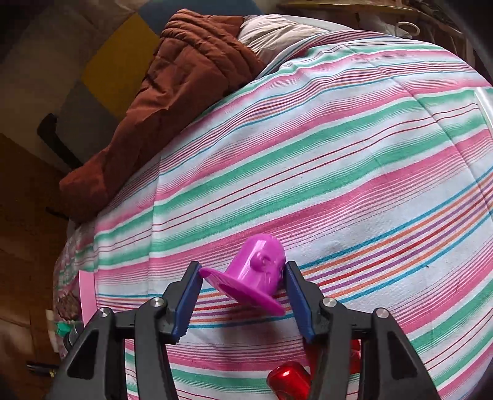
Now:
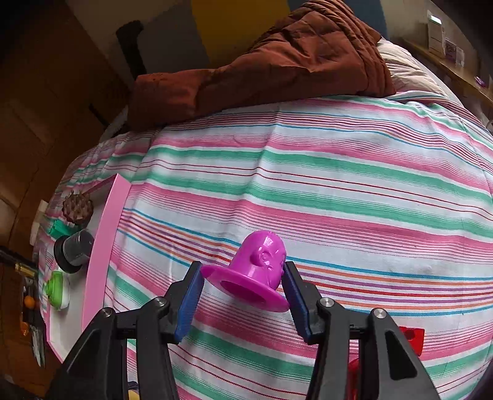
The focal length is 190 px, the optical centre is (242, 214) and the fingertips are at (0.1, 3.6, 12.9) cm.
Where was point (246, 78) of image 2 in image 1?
[126, 145]
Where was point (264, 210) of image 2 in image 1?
[165, 260]
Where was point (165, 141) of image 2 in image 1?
[100, 228]
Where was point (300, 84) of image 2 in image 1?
[167, 124]
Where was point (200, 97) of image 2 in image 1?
[106, 179]
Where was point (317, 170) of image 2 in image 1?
[193, 203]
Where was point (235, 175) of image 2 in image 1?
[143, 238]
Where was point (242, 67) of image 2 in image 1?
[119, 139]
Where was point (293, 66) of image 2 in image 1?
[152, 114]
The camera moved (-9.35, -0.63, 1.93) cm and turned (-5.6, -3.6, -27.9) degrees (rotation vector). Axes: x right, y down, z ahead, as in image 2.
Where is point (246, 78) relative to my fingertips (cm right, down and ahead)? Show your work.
Same point in image 1: (126, 145)
Lens distortion: too large to triangulate
Estimated depth ≈ 20.8 cm
Right of the camera ≈ 0.5 cm
Down from the camera ≈ -18.5 cm
From the fingertips = (right, down, depth) − fingertips = (0.5, -18.5, 20.8) − (0.1, 3.6, 12.9) = (0.4, -22.1, 7.9) cm
Between the fingers? no
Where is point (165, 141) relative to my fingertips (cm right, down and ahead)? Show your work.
Same point in image 1: (100, 228)
Lens distortion: too large to triangulate
Estimated depth ≈ 25.7 cm
Right of the camera ≈ -11.8 cm
Down from the camera ≈ -11.2 cm
From the fingertips = (right, down, depth) − fingertips = (-11.8, -11.2, 25.7) − (0.1, 3.6, 12.9) = (-11.9, -14.8, 12.8) cm
Between the fingers? no
